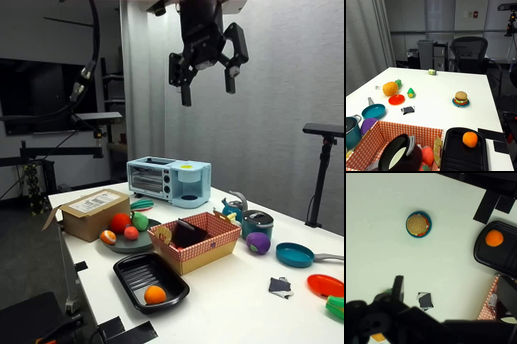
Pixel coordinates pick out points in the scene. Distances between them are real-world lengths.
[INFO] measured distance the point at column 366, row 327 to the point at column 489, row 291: 58 cm
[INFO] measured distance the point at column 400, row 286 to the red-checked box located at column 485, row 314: 60 cm
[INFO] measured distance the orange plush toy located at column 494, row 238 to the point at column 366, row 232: 48 cm
